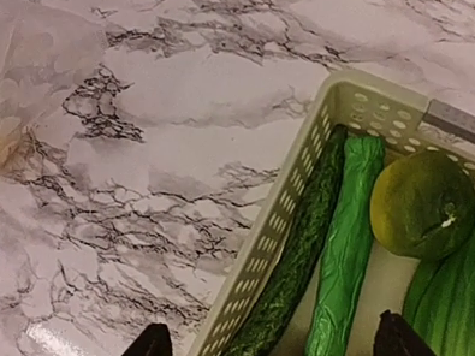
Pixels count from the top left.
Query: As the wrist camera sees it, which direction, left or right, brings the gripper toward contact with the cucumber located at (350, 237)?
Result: right
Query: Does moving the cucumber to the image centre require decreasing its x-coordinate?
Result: yes
